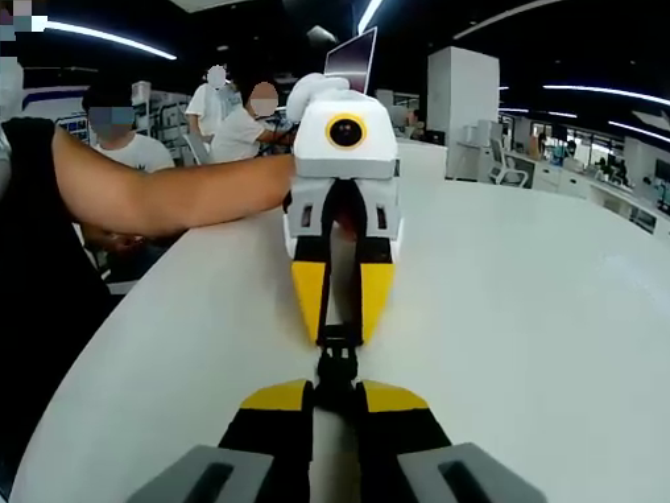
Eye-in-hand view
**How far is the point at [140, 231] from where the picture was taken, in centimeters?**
roughly 30.5 centimeters

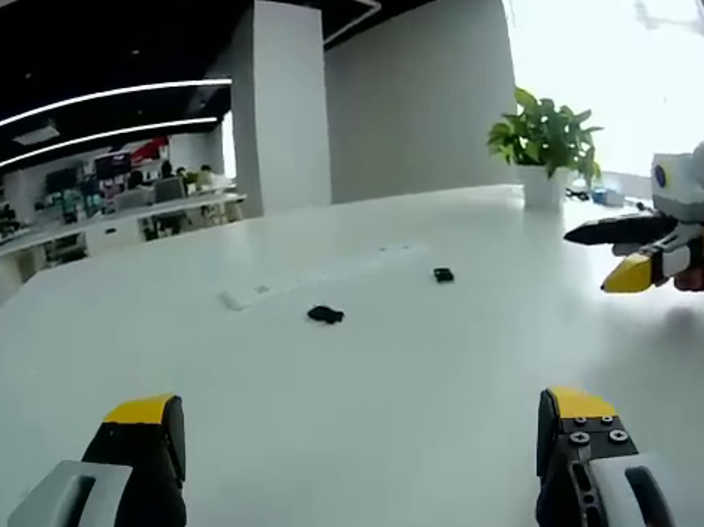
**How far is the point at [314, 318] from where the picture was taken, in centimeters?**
roughly 27.2 centimeters

